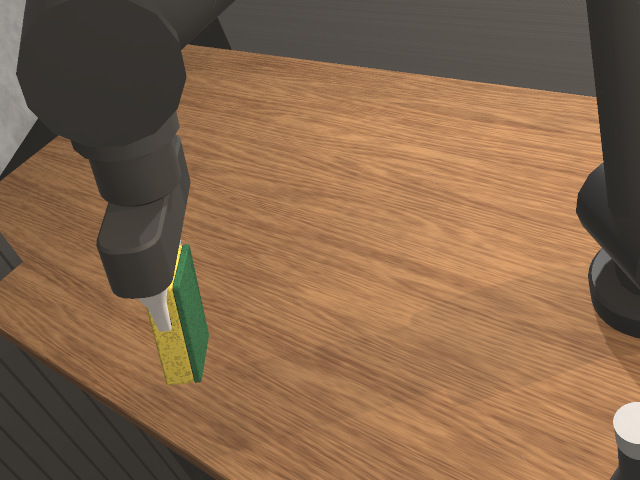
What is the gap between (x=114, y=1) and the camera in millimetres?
473

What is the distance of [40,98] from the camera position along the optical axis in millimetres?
496

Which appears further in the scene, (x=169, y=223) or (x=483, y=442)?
(x=483, y=442)

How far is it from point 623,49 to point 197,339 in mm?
417

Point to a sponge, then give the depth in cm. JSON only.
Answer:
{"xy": [186, 326], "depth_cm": 66.1}

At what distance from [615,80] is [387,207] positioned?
469mm

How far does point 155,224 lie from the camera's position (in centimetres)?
56.9

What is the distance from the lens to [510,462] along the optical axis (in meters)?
0.75

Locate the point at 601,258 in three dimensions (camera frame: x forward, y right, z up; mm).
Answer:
(848, 296, -19)

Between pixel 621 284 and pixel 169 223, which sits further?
pixel 621 284

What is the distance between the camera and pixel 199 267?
1.12 meters

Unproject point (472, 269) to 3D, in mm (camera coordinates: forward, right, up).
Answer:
(946, 179, -35)

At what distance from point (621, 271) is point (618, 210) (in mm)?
85

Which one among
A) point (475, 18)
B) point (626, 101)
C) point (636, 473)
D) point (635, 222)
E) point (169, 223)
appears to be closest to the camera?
point (636, 473)

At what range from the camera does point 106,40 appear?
19.10 inches

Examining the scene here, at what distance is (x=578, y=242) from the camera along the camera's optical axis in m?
0.92

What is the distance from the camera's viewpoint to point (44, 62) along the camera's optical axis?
0.48m

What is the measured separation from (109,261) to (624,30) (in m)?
0.42
